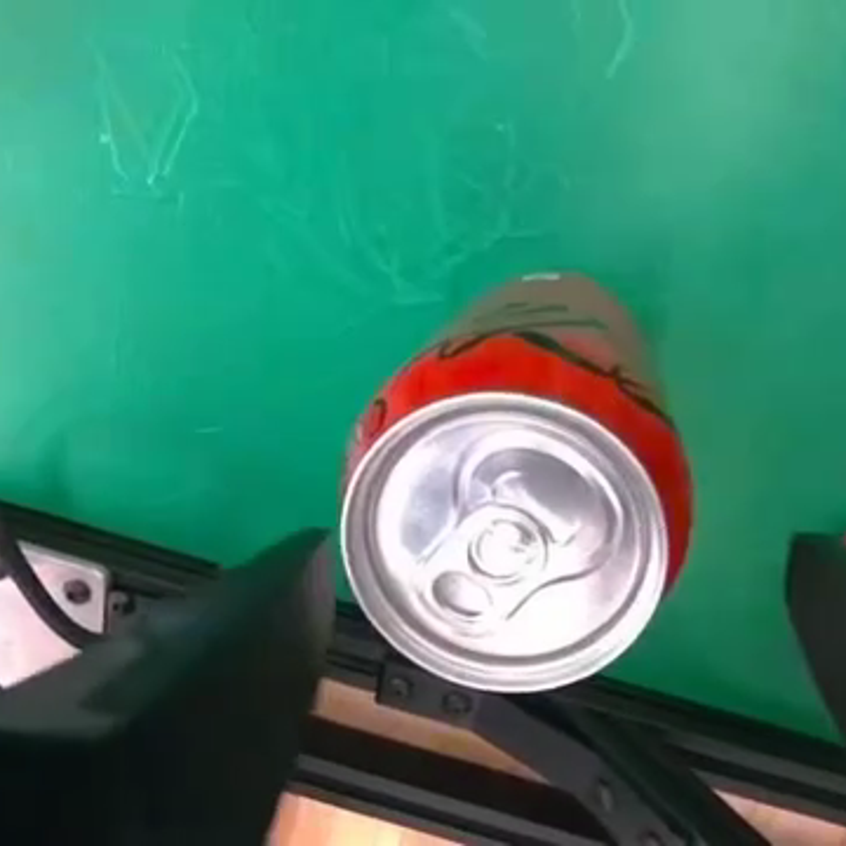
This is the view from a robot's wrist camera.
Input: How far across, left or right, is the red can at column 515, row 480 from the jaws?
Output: left 0.7 centimetres
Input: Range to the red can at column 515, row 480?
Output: about 11.1 centimetres
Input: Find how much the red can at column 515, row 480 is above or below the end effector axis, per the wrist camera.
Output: up 1.1 centimetres
